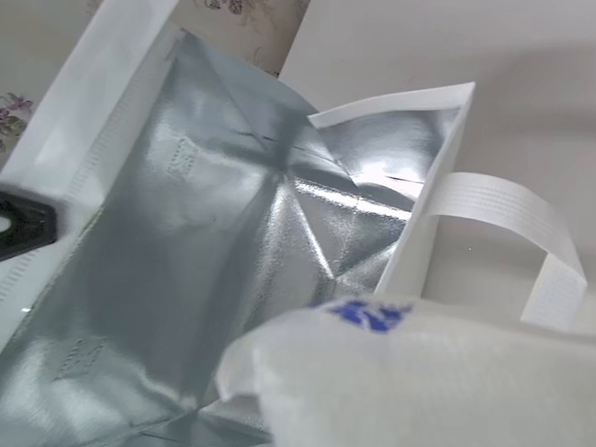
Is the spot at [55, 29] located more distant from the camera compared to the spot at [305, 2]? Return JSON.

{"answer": false}

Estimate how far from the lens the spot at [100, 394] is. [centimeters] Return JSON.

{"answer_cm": 32.6}

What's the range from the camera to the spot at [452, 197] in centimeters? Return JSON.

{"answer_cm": 21.6}

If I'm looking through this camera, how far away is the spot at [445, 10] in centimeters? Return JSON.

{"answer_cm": 59.2}

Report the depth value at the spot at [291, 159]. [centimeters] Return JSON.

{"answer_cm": 35.3}

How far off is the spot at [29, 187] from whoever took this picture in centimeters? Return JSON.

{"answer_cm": 25.7}

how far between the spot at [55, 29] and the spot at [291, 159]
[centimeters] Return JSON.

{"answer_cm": 48.4}

